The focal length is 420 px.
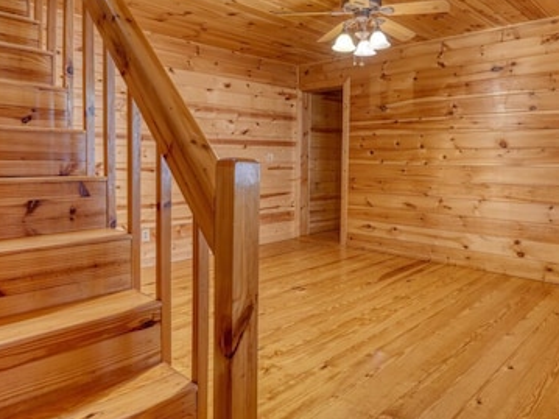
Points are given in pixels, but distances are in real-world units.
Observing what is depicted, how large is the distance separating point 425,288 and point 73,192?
8.61 ft

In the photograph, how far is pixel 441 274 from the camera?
3716mm

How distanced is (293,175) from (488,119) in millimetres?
2586

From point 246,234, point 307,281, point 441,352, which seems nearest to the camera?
point 246,234

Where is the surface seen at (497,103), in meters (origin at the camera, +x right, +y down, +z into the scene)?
(2.02, -0.98, 3.53)

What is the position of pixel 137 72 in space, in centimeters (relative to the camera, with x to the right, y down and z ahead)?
(-39, -40, 127)

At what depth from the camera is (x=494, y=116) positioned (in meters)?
3.57

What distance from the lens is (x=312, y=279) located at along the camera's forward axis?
12.2ft

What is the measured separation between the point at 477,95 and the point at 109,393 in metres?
3.67

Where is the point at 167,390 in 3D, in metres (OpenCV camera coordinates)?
(-0.30, 0.50, 1.32)

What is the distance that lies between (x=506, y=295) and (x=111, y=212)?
2.82 metres

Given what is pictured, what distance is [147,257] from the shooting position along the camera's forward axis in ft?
14.1

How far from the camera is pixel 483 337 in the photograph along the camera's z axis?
7.97ft

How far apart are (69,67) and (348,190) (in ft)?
11.2

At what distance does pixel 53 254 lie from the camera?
1.51 m

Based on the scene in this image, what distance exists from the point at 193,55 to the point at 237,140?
1.01 metres

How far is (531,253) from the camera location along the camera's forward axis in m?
3.43

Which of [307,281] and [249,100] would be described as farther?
[249,100]

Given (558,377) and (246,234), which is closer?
(246,234)

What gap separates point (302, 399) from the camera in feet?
6.46

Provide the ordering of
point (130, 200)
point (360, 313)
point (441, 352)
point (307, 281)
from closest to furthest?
point (130, 200), point (441, 352), point (360, 313), point (307, 281)

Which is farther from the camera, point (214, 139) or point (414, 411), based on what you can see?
point (214, 139)

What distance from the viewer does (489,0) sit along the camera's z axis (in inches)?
112
